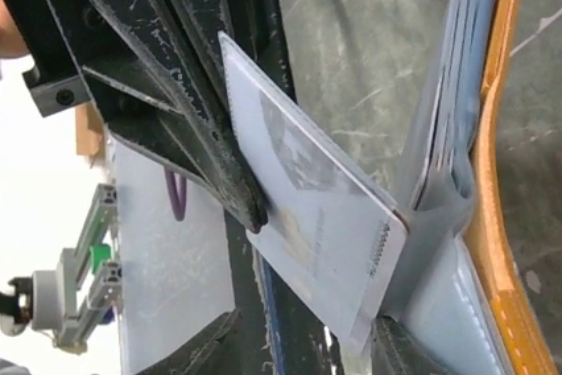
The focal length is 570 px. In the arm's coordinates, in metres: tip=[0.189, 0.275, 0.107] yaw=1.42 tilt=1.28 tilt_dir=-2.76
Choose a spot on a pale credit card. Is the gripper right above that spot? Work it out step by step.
Pale credit card: at (330, 242)
Where the gripper would land: (341, 324)
Offset right in the picture ≈ 0.016 m
Offset up in the picture ≈ 0.021 m
Picture right, in the arm's axes = (cos(yaw), sin(yaw)) = (cos(1.42), sin(1.42)) = (0.150, 0.989)
Picture up, in the arm's axes = (-sin(yaw), cos(yaw)) = (-0.989, 0.150)
Move = offset right × picture right + offset up × picture up = 0.016 × (0.150, 0.989) + 0.021 × (-0.989, 0.150) = (-0.018, 0.019) m
New position = tip + move = (0.189, 0.275) + (-0.018, 0.019) = (0.171, 0.294) m
Distance to move = √((-0.018)² + 0.019²) = 0.026 m
Lined up (within 0.02 m)? 0.026 ≥ 0.02, so no
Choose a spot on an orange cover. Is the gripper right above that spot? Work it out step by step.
Orange cover: at (486, 237)
Where the gripper would land: (341, 324)
Offset right in the picture ≈ 0.052 m
Offset up in the picture ≈ 0.019 m
Picture right, in the arm's axes = (cos(yaw), sin(yaw)) = (cos(1.42), sin(1.42)) = (0.150, 0.989)
Picture up, in the arm's axes = (-sin(yaw), cos(yaw)) = (-0.989, 0.150)
Move = offset right × picture right + offset up × picture up = 0.052 × (0.150, 0.989) + 0.019 × (-0.989, 0.150) = (-0.011, 0.054) m
New position = tip + move = (0.189, 0.275) + (-0.011, 0.054) = (0.178, 0.329) m
Distance to move = √((-0.011)² + 0.054²) = 0.055 m
Lined up (within 0.02 m)? 0.055 ≥ 0.02, so no
